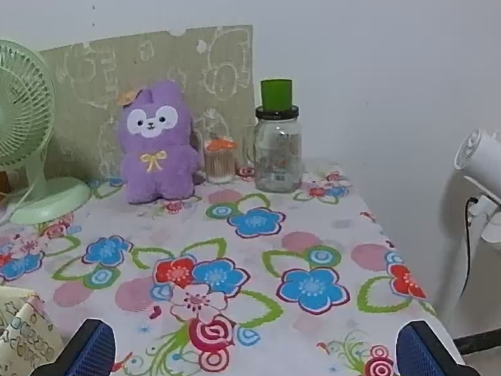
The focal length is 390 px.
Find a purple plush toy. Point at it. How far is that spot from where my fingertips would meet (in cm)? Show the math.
Where the fingertips would meet: pixel (257, 326), depth ~ 12.9 cm
Purple plush toy: pixel (160, 159), depth ~ 63.5 cm
Ahead = object depth - fingertip depth = 63.5 - 12.9 = 50.6 cm
Right of the fingertips ~ -15.8 cm
Down from the fingertips ~ -13.3 cm
Distance = sqrt(ahead**2 + right**2 + down**2) = sqrt(50.6**2 + (-15.8)**2 + (-13.3)**2) = 54.7 cm
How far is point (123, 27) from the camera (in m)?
0.646
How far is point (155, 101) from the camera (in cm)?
67.1
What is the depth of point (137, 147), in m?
0.639
